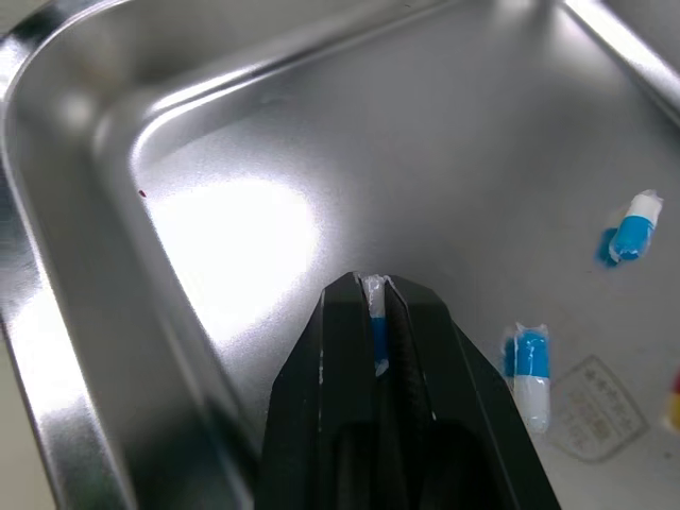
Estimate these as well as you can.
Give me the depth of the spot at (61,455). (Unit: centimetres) 7.1 centimetres.
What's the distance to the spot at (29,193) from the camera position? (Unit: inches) 3.6 inches.
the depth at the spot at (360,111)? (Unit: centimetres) 13.3 centimetres.
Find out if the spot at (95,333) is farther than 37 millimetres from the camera Yes.
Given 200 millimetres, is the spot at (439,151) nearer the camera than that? Yes.
